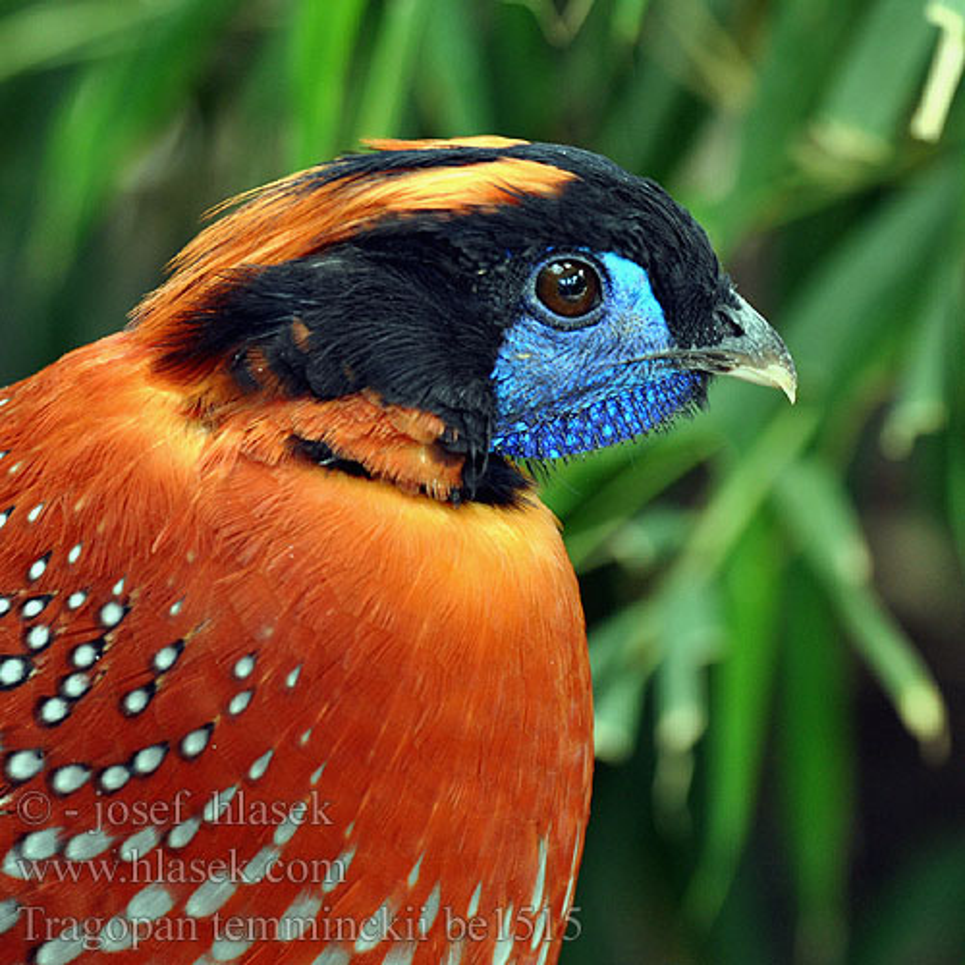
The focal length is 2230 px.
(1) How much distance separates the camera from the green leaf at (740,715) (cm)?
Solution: 53.9 cm
